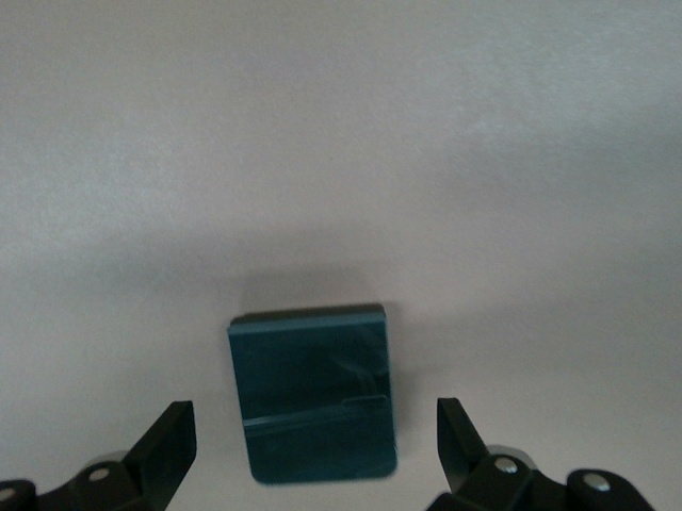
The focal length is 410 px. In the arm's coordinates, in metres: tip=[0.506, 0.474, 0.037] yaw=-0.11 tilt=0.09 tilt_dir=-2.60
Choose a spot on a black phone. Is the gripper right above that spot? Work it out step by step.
Black phone: pixel (314, 388)
Spot straight below the gripper: (321, 386)
Error right in the picture ≈ -0.003 m
Error up in the picture ≈ 0.000 m
Picture right, in the arm's axes = (cos(yaw), sin(yaw)) = (cos(-0.11), sin(-0.11)) = (0.994, -0.110)
Picture up, in the arm's axes = (-sin(yaw), cos(yaw)) = (0.110, 0.994)
Move = error right × picture right + error up × picture up = -0.003 × (0.994, -0.110) + 0.000 × (0.110, 0.994) = (-0.003, 0.000) m
New position = tip + move = (0.506, 0.474) + (-0.003, 0.000) = (0.503, 0.474) m
Length of the move = √((-0.003)² + 0.000²) = 0.003 m
Lined up (within 0.02 m)? 0.003 < 0.02, so yes
